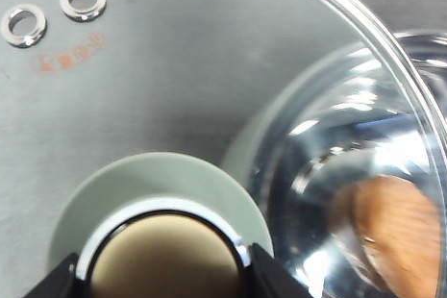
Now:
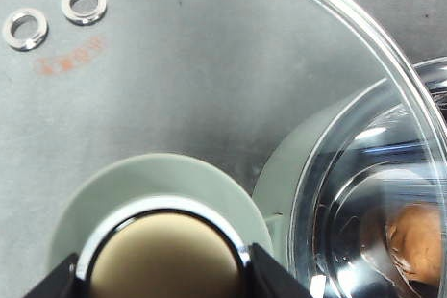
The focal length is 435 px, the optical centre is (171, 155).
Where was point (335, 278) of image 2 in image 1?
[300, 264]
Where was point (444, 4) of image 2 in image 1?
out of view
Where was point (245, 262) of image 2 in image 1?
on the gripper
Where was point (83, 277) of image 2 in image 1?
on the gripper
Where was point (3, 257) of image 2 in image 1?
out of view
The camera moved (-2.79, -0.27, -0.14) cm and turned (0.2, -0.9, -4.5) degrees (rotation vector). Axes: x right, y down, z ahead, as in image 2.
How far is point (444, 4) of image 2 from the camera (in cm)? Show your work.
Match in image 1: out of view, so can't triangulate
Estimated depth ≈ 42.4 cm
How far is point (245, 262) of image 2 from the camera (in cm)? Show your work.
Match in image 1: it moves with the camera, so can't triangulate
Estimated depth ≈ 11.2 cm
